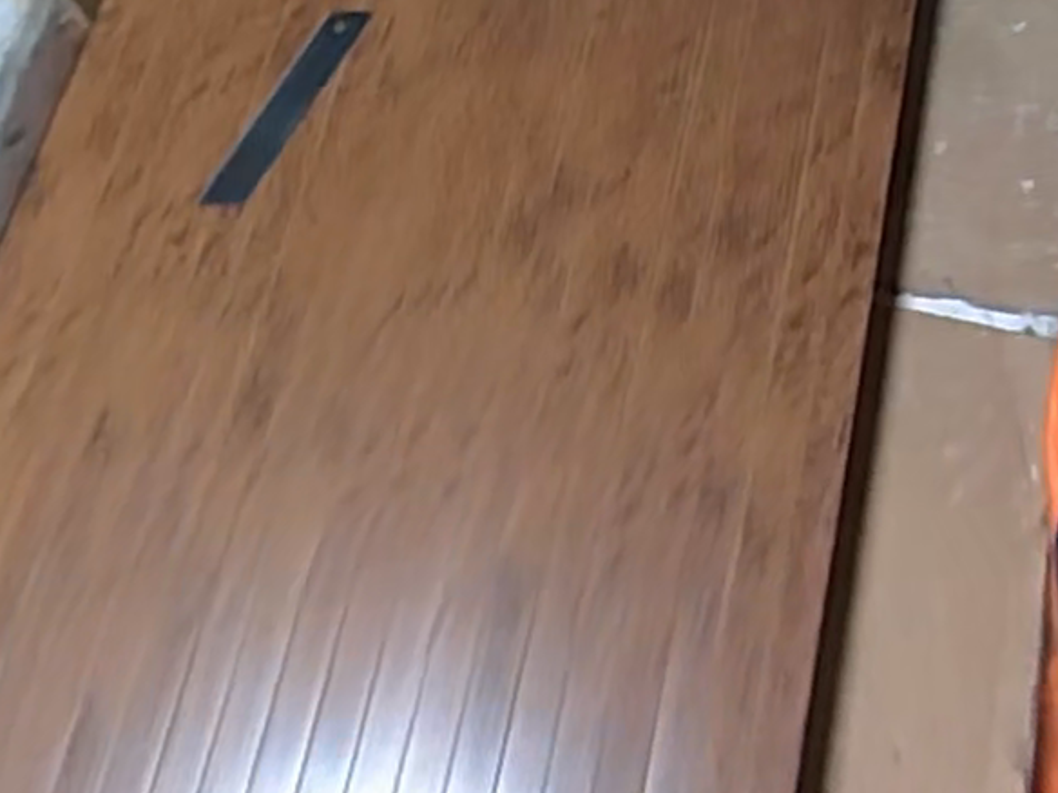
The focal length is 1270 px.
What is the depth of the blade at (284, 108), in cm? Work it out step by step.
Opposite edges: (356, 9), (217, 208)
Real size ≈ 9.7 cm
Size in pixels = √((356 − 217)² + (208 − 9)²) = 243 px
Depth = focal length × real size / size in pixels = 1270 × 9.7 / 243 = 50.7 cm
